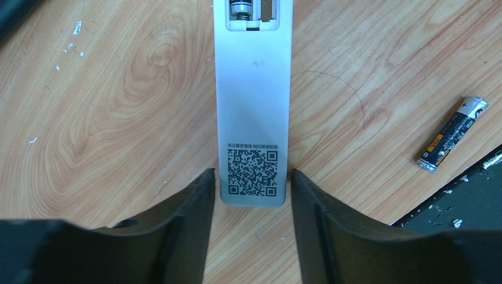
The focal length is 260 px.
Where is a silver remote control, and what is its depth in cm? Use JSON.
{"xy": [253, 106], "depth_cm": 12.2}
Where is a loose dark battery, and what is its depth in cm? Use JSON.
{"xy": [453, 134], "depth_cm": 12.8}
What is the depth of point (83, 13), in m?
0.14
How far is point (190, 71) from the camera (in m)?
0.14
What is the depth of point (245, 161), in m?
0.13
